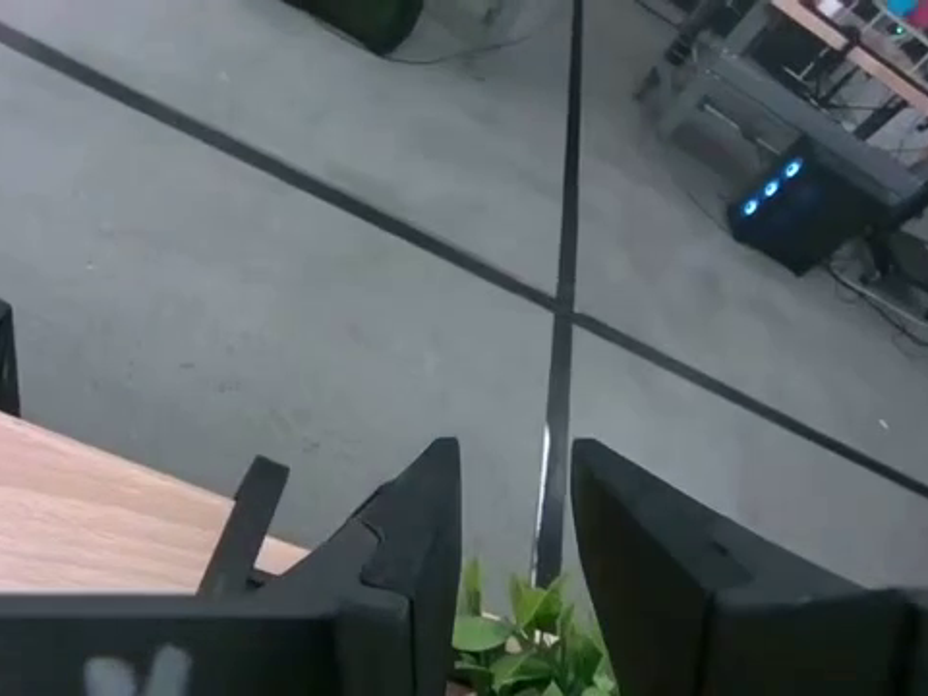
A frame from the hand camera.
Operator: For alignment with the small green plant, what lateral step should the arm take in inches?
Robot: 0.8 inches right
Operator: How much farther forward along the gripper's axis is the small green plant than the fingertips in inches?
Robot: 4.2 inches
